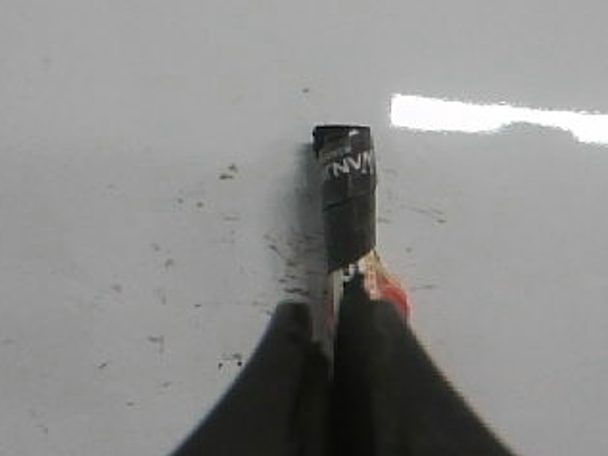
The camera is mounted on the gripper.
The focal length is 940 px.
Has pixel (321, 234) got more than 500 millimeters of space between it and the camera? Reply YES or NO. Answer: NO
Estimate the camera's range to pixel (463, 52). I need it in mm. Answer: 336 millimeters
What's the 3D distance pixel (236, 0) to pixel (463, 52) in mm? Answer: 84 millimeters
I want to know how far pixel (300, 338) is from the camera. I need it in mm. Answer: 113 millimeters
camera to pixel (311, 391) longer than camera to pixel (236, 0)? Reply YES or NO. Answer: NO
How far would I have to move to get from pixel (311, 391) to pixel (340, 286) in a straight line in mm? Answer: 216 millimeters
